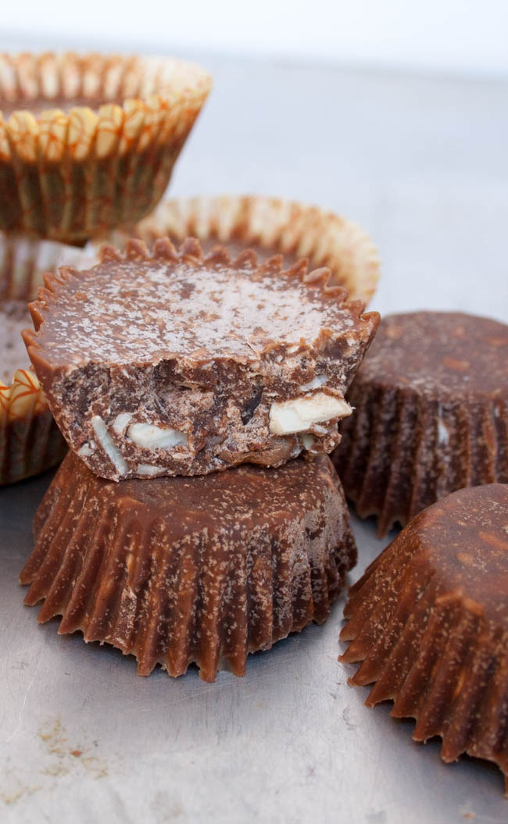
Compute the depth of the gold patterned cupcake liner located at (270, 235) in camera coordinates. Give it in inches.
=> 11 in.
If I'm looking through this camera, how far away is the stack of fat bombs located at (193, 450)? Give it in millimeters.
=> 181 mm.
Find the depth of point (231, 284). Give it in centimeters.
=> 20 cm.
